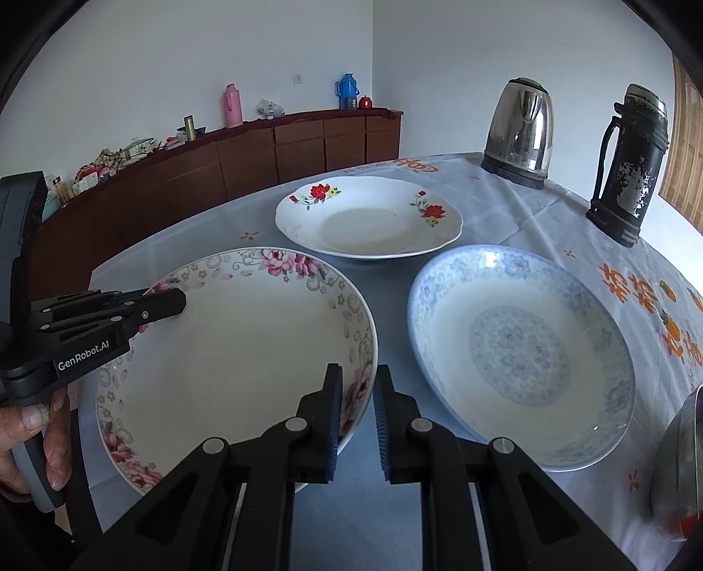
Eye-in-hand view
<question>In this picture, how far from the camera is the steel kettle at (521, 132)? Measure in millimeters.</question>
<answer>394mm, roughly.</answer>
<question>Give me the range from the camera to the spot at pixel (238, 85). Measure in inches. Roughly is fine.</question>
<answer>Depth: 57in.</answer>
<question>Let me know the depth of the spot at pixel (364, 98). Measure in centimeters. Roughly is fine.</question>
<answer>Close to 189cm.</answer>
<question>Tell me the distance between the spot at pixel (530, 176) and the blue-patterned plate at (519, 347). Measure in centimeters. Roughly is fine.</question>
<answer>Roughly 48cm in a straight line.</answer>
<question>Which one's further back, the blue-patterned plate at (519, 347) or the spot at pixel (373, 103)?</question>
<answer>I think the spot at pixel (373, 103).</answer>
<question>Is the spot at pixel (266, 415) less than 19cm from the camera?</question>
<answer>Yes</answer>
